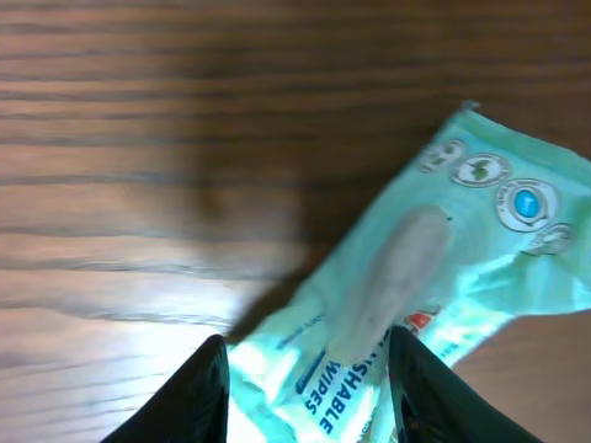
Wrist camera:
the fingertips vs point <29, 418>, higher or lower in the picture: higher
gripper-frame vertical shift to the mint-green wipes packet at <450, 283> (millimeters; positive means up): 10
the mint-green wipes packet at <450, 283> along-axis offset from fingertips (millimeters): 20
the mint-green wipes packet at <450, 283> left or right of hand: right
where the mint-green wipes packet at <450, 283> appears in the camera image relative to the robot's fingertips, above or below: above
